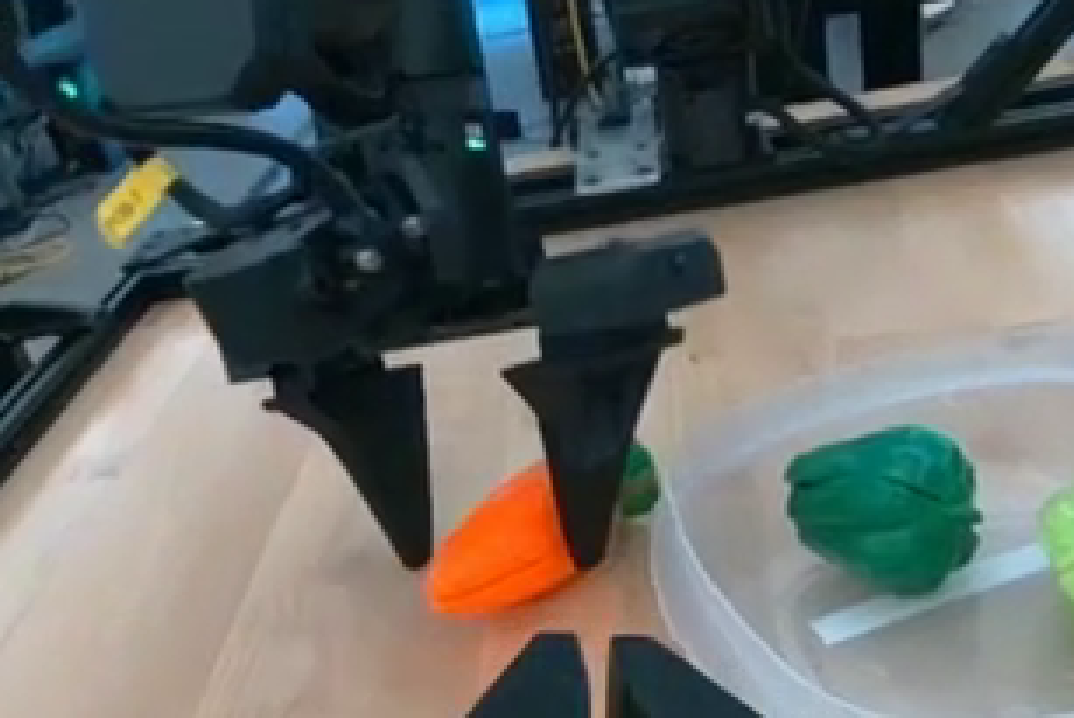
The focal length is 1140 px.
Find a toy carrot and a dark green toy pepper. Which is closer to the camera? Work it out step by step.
Toy carrot: pixel (502, 562), depth ~ 37.3 cm
Dark green toy pepper: pixel (883, 509), depth ~ 32.7 cm
Comparison: 32.7 < 37.3
Closer: dark green toy pepper
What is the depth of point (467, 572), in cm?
37.2
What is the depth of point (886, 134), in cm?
63.9
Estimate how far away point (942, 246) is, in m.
0.55
